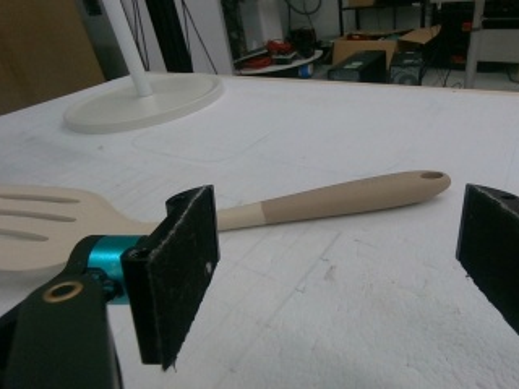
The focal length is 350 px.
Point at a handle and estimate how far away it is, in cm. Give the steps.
Location: (406, 188)
Opposite edges: (331, 187), (336, 214)
Apparent span = √((336 − 331)² + (214 − 187)²) = 27 px
Physical span ≈ 1.7 cm
Depth = focal length × physical span ÷ apparent span = 350 × 1.7 ÷ 27 = 22.0 cm
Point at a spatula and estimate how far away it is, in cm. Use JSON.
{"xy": [23, 222], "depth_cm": 20.1}
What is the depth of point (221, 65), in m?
2.410
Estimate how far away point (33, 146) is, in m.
0.399
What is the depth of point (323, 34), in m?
3.470
